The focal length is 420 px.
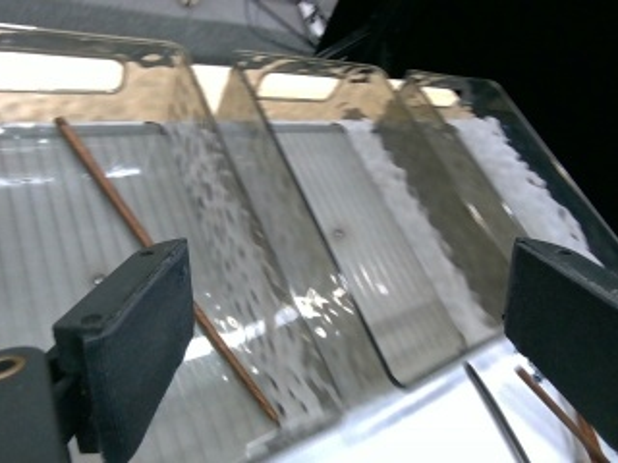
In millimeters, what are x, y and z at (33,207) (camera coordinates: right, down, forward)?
(-172, -15, 263)

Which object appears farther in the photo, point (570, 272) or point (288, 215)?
point (288, 215)

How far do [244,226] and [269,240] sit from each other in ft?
0.081

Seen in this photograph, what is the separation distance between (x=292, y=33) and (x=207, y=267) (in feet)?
5.221

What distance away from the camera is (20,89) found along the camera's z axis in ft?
0.890

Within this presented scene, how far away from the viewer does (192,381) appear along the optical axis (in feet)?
0.813

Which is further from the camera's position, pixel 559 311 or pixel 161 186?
pixel 161 186

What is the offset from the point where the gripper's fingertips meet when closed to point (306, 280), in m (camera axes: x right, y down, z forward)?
(-0.013, 0.024, 0.158)

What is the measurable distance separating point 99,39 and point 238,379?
0.230 m

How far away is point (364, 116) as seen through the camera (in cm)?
44.6

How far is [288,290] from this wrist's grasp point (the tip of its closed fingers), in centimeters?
11.4

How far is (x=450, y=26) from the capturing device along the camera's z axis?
1.257m

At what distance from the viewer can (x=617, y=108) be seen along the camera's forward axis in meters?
0.808

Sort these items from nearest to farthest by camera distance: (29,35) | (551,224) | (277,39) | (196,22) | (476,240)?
(29,35) → (476,240) → (551,224) → (196,22) → (277,39)

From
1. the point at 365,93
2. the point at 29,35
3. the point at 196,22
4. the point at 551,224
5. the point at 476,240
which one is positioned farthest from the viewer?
the point at 196,22

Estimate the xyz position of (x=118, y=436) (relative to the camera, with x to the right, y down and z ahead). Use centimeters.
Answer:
(-3.1, 3.3, 6.8)

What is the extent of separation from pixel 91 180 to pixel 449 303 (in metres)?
0.299

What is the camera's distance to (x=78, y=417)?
66 mm

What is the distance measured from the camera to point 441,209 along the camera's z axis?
36.0 cm

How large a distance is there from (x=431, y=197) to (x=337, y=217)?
0.278ft

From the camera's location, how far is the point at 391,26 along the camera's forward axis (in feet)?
4.622

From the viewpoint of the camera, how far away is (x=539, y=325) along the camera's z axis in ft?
0.284

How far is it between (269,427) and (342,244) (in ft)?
0.523

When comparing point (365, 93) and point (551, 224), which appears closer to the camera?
point (365, 93)

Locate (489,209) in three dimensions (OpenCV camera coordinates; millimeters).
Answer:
(160, -20, 368)

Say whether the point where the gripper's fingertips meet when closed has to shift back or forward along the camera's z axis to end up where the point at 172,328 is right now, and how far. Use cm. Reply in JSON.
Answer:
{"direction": "back", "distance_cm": 2.5}

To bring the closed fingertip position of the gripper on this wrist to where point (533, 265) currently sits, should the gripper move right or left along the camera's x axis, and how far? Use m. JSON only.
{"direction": "right", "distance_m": 0.036}
